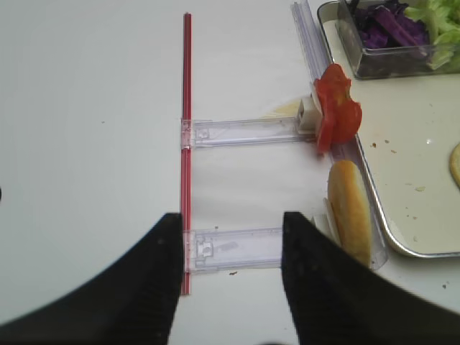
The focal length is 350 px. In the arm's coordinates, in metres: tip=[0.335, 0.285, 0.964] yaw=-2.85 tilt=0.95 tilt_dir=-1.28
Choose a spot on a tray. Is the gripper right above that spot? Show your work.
Tray: pixel (410, 131)
Where the gripper would land: (230, 326)
Offset right in the image ≈ 0.206 m
Offset up in the image ≈ 0.198 m
Image right, in the arm's axes = (cos(yaw), sin(yaw)) = (cos(-2.85), sin(-2.85)) = (-0.958, -0.287)
Image up, in the arm's axes = (-sin(yaw), cos(yaw)) = (0.287, -0.958)
Move = offset right × image right + offset up × image up = 0.206 × (-0.958, -0.287) + 0.198 × (0.287, -0.958) = (-0.141, -0.249) m
Target = tip + move = (0.335, 0.285) + (-0.141, -0.249) = (0.194, 0.036) m
Distance to move = √((-0.141)² + (-0.249)²) = 0.286 m
Lined up (within 0.02 m)? 0.286 ≥ 0.02, so no
